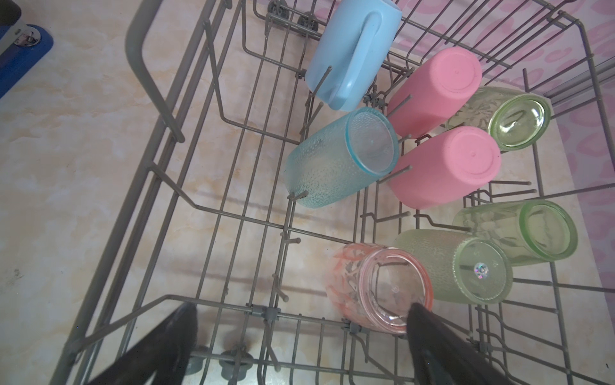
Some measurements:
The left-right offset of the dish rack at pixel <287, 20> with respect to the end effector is 0.014 meters to the left.
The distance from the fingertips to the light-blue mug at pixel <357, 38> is 0.241 meters.
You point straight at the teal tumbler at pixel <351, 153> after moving 0.044 meters to the right and 0.037 meters up.
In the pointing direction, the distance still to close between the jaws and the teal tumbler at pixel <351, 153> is 0.105 meters.
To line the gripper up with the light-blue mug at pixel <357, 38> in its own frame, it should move 0.063 meters to the right and 0.121 meters up.
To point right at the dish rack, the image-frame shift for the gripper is up.
